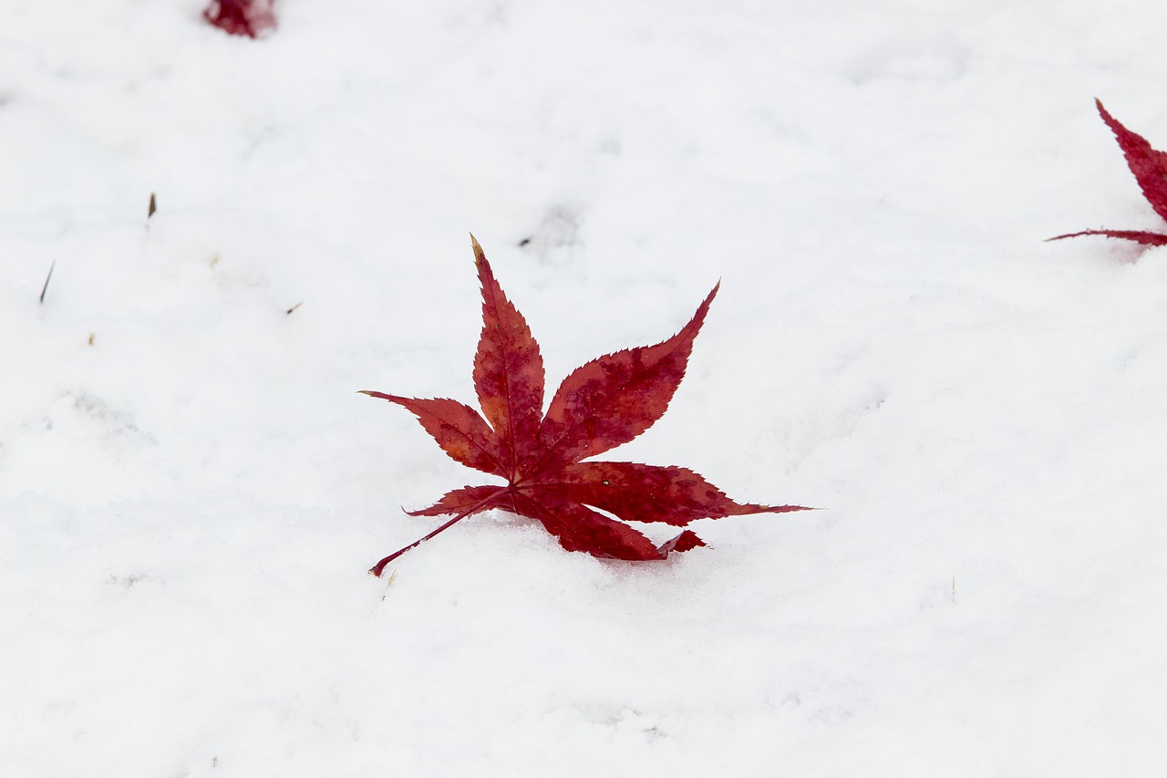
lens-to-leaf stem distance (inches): 8
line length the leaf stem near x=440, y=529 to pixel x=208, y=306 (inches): 4
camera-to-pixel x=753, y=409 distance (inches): 9
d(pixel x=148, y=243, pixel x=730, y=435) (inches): 5
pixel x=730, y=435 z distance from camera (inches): 9
